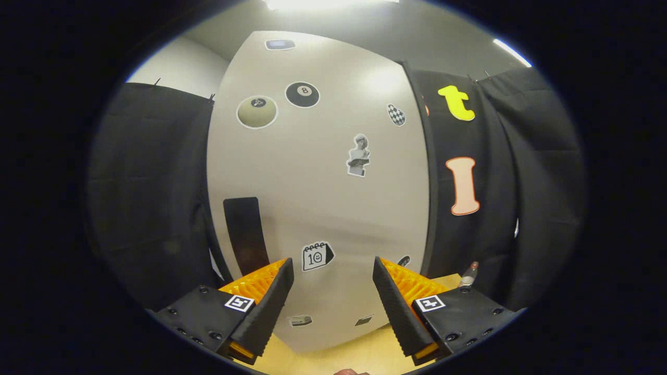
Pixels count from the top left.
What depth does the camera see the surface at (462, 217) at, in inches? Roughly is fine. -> Looks like 24 inches.
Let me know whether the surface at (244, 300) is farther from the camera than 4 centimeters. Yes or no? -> yes
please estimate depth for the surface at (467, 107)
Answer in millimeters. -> I'd say 548 millimeters.
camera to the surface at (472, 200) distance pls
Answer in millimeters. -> I'd estimate 586 millimeters.
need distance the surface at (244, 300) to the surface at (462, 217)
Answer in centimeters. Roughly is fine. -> Just about 81 centimeters.
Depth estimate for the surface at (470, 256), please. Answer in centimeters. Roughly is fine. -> Roughly 60 centimeters from the viewpoint.
